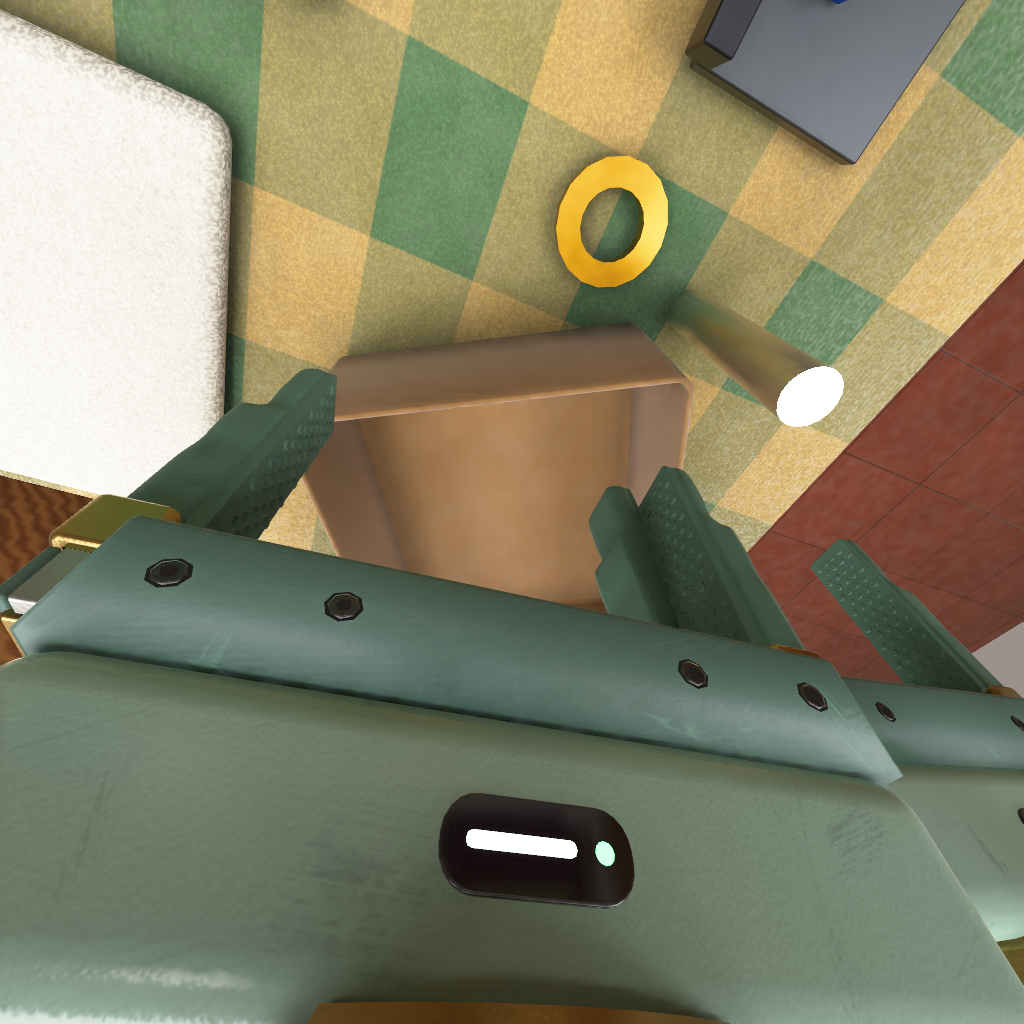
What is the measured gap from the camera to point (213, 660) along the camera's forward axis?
48mm

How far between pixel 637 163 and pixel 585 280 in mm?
76

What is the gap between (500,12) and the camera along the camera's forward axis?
0.268 meters

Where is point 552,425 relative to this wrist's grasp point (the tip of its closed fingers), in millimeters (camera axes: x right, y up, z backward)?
(42, 60, -275)

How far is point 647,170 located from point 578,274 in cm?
7.5

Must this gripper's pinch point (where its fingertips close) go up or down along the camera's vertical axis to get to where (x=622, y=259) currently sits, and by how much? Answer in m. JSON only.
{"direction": "up", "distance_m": 0.166}

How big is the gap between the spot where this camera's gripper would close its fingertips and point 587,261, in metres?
0.254

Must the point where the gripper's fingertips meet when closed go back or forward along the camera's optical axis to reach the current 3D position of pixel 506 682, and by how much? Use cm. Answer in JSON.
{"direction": "back", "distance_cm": 9.5}

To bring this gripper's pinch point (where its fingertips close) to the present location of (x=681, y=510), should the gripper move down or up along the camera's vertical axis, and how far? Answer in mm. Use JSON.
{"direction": "down", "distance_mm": 21}

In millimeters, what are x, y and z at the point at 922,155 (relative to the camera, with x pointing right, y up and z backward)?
(287, 249, -316)

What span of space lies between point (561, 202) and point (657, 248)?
0.078m

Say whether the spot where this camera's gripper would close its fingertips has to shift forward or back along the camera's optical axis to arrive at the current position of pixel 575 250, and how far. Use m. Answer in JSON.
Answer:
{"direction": "forward", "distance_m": 0.180}

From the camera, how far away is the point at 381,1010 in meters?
0.031

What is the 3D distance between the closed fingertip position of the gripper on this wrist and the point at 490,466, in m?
0.301

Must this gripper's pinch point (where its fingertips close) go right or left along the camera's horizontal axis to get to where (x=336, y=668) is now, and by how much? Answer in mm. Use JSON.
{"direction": "left", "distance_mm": 17}

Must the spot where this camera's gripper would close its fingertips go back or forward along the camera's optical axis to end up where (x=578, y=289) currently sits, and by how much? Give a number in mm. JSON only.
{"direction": "forward", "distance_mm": 209}

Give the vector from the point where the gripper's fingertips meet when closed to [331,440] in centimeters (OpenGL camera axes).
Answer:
(-13.7, 3.4, -20.1)

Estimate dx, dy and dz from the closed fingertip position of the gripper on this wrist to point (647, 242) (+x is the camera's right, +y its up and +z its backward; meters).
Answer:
(0.102, 0.175, -0.178)

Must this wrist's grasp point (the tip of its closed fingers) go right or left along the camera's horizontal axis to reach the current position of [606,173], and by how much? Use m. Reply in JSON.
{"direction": "right", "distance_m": 0.067}

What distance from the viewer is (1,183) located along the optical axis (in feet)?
0.933
